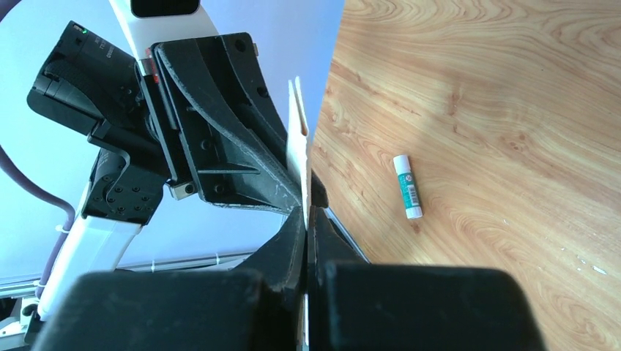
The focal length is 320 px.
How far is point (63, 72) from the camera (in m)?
0.210
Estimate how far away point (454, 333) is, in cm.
2.9
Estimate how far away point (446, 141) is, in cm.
38.0
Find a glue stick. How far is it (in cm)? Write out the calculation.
Location: (402, 164)
Endpoints: (400, 155), (415, 218)
Size in pixels = √((415 - 400)² + (218 - 155)²) = 65 px
True size ≈ 8.8 cm
Depth = focal length · true size / size in pixels = 320 · 8.8 / 65 = 43.3 cm
